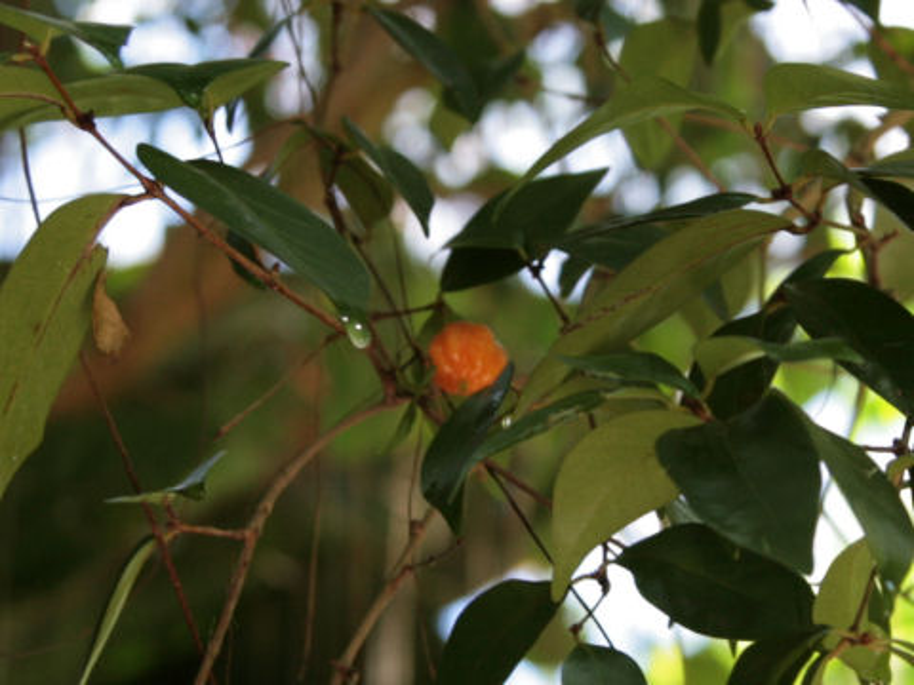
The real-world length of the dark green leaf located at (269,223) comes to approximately 6.5 centimeters.
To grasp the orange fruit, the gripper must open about 2.2 centimeters.
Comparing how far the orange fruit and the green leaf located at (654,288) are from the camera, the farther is the orange fruit.
